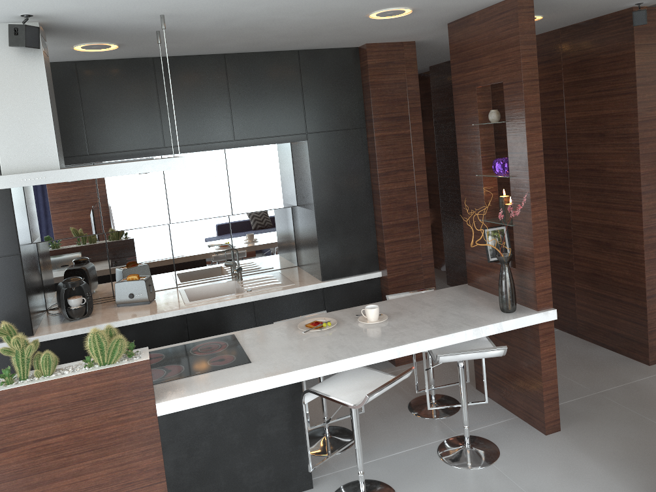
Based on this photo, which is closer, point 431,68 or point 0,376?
point 0,376

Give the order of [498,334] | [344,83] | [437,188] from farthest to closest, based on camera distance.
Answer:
[437,188] > [344,83] > [498,334]

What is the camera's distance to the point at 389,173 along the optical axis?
4459 mm

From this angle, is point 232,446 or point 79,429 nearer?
point 79,429

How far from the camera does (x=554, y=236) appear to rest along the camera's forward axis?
16.3 feet

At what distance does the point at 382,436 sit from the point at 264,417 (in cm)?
95

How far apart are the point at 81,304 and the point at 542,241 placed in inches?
124

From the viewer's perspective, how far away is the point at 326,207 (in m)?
4.48

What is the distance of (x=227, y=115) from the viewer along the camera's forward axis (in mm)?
4123

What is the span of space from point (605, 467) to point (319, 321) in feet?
5.67

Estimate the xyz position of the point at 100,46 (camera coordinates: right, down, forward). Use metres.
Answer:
(-1.35, -1.18, 3.32)

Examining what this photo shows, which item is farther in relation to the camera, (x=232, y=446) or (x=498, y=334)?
(x=498, y=334)

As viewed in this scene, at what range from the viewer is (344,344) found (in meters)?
3.18

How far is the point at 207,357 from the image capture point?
320cm

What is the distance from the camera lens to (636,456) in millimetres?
3244

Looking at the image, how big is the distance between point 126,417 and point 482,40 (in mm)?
2830

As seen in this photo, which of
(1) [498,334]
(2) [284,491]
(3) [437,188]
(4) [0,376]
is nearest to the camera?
(4) [0,376]

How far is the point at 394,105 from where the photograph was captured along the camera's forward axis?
439 cm

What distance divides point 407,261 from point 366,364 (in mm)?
1718

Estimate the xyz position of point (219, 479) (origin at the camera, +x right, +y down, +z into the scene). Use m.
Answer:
(-0.56, 1.19, 3.08)

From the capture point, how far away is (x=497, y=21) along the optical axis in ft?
10.7

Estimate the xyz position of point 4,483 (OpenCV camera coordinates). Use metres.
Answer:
(-1.38, 1.01, 2.57)

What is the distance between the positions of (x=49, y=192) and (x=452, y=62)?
120 inches
